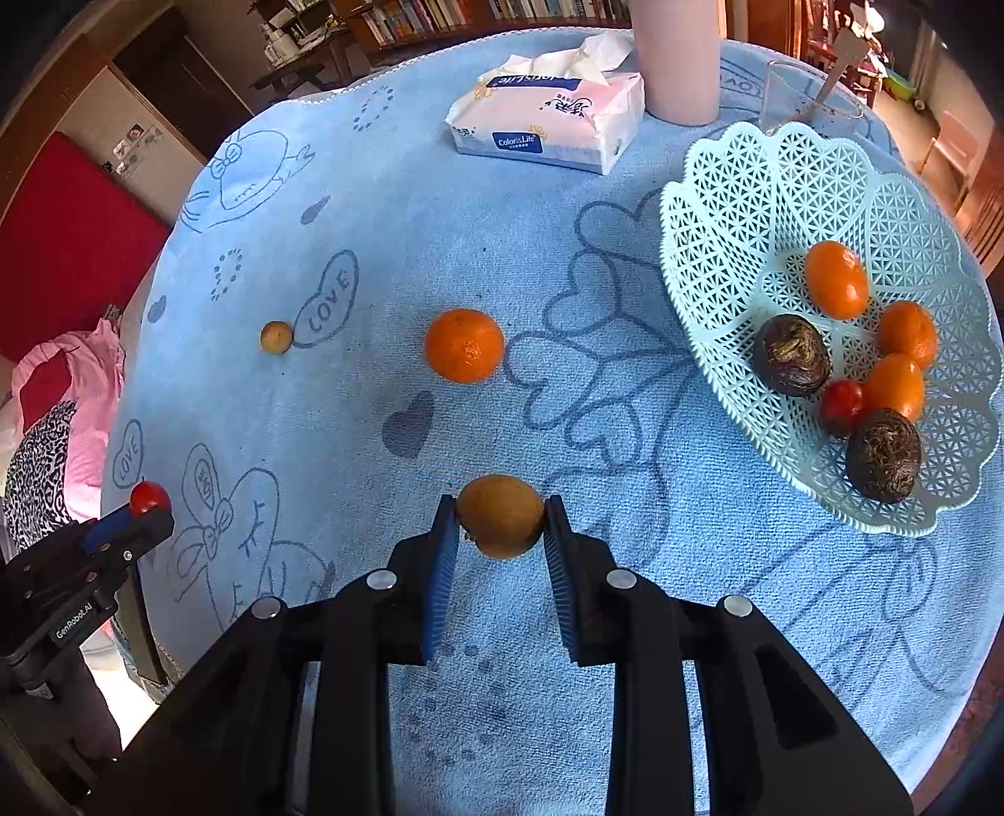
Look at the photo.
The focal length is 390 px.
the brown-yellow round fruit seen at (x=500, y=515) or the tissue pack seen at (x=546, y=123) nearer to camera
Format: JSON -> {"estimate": "brown-yellow round fruit"}
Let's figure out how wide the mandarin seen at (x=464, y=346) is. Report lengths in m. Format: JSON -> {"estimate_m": 0.039}
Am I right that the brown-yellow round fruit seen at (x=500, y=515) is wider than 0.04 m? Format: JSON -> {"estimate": false}
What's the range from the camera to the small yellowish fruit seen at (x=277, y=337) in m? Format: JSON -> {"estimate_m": 0.244}
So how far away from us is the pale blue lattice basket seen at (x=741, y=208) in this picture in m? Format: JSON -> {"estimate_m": 0.159}
